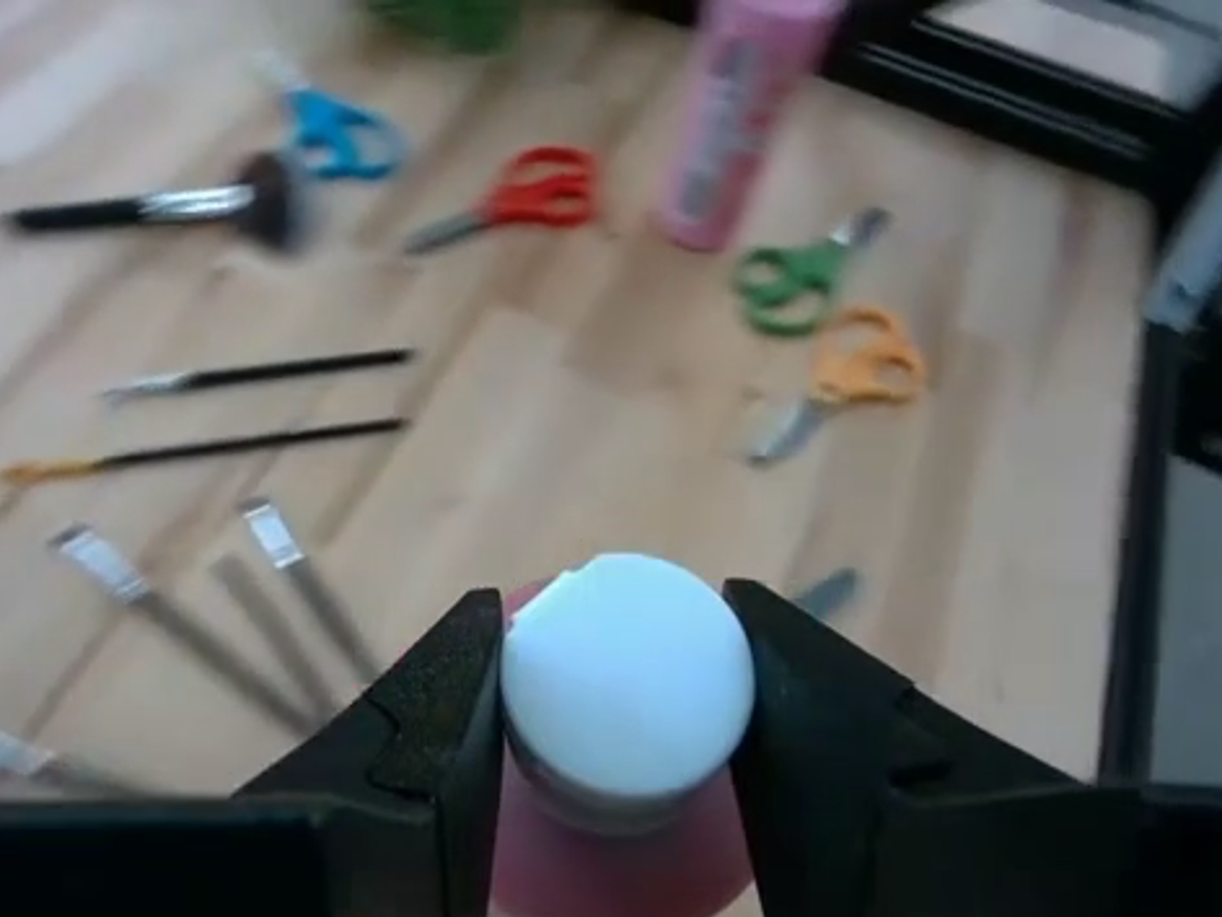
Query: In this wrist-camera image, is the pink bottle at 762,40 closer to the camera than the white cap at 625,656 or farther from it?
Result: farther
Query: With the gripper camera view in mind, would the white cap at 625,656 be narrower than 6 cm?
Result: yes
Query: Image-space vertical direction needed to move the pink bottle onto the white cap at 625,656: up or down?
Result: down
